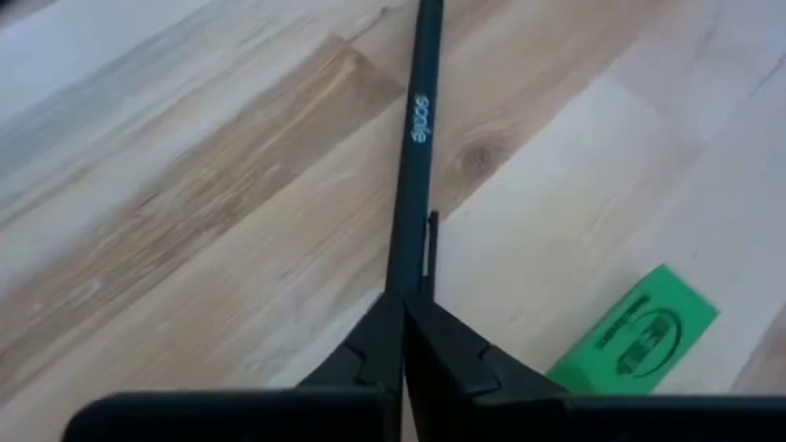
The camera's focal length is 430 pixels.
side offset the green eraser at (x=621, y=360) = 2.2in right.
